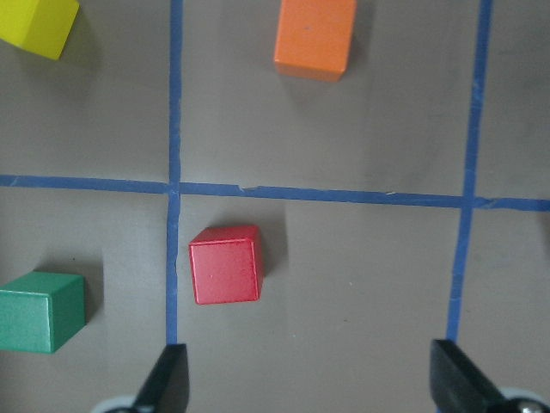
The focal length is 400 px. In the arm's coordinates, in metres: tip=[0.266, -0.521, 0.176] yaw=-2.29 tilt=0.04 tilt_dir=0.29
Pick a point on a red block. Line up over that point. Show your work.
Red block: pixel (224, 254)
Going straight down, the gripper lands at: (299, 255)
Offset right in the picture ≈ -0.056 m
Offset up in the picture ≈ 0.012 m
Picture right, in the arm's axes = (cos(yaw), sin(yaw)) = (cos(-2.29), sin(-2.29)) = (-0.659, -0.752)
Picture up, in the arm's axes = (-sin(yaw), cos(yaw)) = (0.752, -0.659)
Move = offset right × picture right + offset up × picture up = -0.056 × (-0.659, -0.752) + 0.012 × (0.752, -0.659) = (0.046, 0.034) m
New position = tip + move = (0.266, -0.521) + (0.046, 0.034) = (0.312, -0.487) m
Length of the move = √(0.046² + 0.034²) = 0.057 m
Lined up before moving (within 0.02 m)? 0.057 ≥ 0.02, so no
